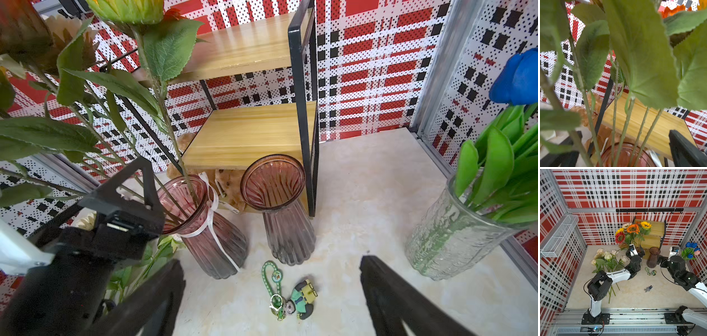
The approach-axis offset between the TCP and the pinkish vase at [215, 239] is 173 millimeters.
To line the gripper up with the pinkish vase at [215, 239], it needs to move 97 millimeters to the left.
